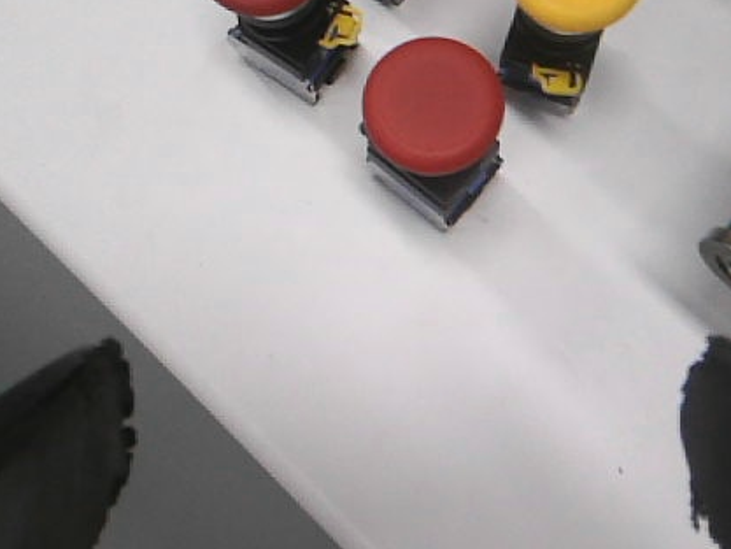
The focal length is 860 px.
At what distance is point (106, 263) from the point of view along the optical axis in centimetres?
30.4

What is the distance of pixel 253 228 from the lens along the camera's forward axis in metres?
0.302

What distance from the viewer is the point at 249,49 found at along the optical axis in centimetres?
29.0

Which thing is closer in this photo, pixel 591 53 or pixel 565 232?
pixel 591 53

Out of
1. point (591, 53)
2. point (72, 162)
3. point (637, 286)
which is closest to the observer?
point (591, 53)

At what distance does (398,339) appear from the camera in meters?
0.292

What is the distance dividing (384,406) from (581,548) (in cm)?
7.6

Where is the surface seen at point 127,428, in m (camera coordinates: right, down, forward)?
(-0.033, 0.021, 0.126)

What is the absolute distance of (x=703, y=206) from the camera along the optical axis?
28.8 centimetres

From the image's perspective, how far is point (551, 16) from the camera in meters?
0.229

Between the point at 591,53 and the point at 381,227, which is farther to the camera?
the point at 381,227

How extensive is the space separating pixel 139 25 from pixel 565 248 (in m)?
0.175

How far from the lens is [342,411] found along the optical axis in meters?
0.290

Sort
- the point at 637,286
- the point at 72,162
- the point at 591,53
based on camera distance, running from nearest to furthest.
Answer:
the point at 591,53 → the point at 637,286 → the point at 72,162

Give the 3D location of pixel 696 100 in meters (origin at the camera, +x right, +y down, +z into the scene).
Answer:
(0.116, -0.061, 0.294)

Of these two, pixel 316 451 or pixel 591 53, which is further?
pixel 316 451

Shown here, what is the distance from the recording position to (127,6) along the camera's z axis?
1.045ft

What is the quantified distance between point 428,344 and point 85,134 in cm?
14.4

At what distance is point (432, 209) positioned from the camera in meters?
0.274

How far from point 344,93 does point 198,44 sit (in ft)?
0.188

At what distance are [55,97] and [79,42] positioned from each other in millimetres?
22

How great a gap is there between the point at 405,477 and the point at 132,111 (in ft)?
0.525

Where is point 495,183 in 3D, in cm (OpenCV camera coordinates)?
(4.5, -3.2, 29.7)
